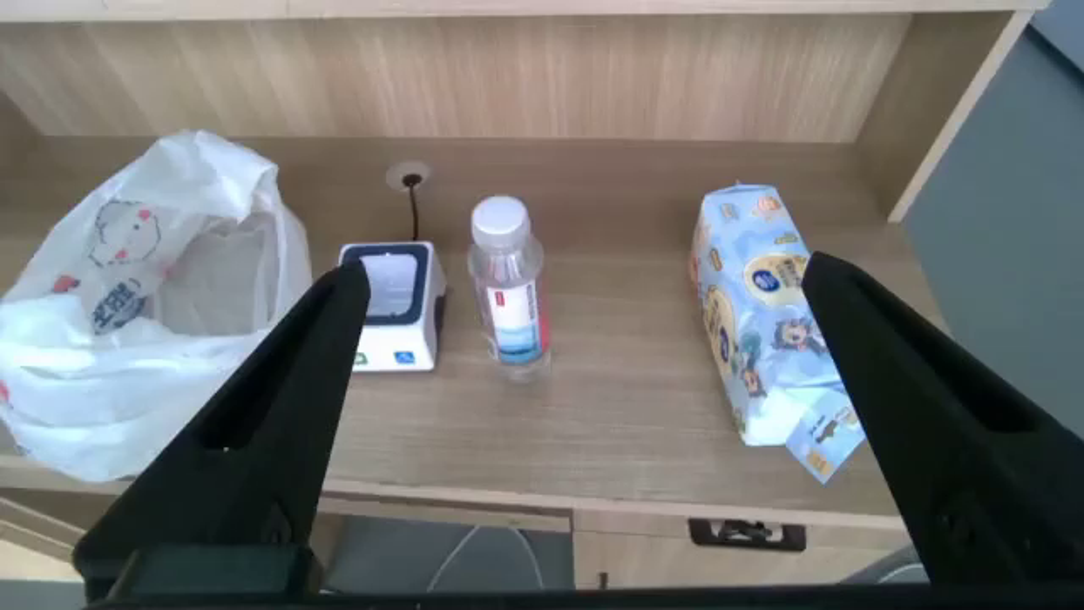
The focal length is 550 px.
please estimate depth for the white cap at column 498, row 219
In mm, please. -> The camera is 374mm from the white cap at column 498, row 219.
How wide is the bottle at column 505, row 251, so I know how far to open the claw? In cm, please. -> Maybe 4.6cm.
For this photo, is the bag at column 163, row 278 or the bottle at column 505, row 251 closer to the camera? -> The bottle is the nearer one.
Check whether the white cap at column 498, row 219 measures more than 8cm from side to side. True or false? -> false
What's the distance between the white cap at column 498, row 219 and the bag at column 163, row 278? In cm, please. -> About 41.4cm, straight-line.
